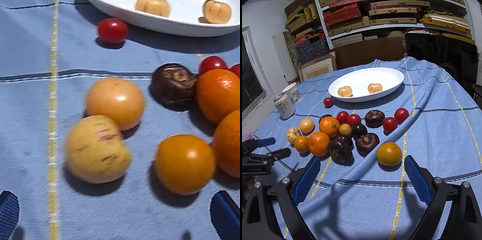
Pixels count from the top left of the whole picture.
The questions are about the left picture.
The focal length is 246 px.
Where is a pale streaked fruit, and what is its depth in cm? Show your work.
Location: (97, 149)
Edge pixels: (79, 120), (109, 182)
Size in pixels = sqrt((109 - 79)^2 + (182 - 120)^2) = 69 px
True size: about 4.0 cm
Depth = focal length * true size / size in pixels = 246 * 4.0 / 69 = 14.3 cm
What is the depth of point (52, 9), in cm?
30.6
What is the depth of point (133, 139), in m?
0.181
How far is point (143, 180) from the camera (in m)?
0.161
